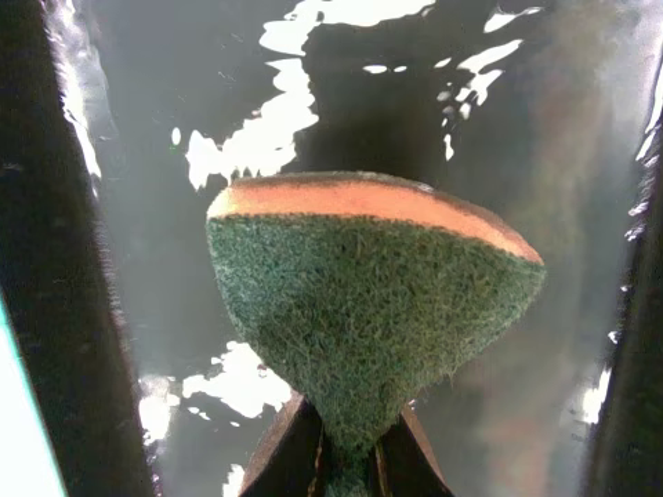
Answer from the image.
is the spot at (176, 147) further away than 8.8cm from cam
Yes.
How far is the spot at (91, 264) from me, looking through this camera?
Approximately 14.5cm.
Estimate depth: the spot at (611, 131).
Approximately 12.8cm.
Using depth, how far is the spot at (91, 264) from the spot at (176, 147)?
Approximately 4.7cm.
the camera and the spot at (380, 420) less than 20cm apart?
Yes.
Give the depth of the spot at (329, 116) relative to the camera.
Approximately 13.2cm.
